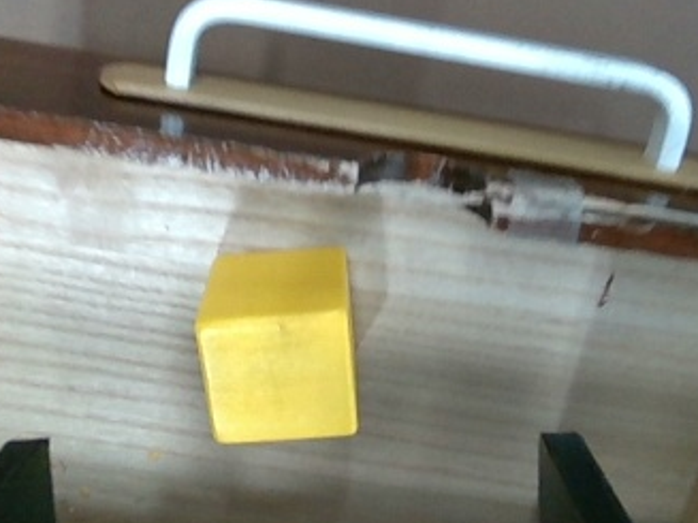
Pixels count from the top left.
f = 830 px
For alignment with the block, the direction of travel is left.
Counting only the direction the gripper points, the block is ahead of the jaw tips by 10.0 cm.
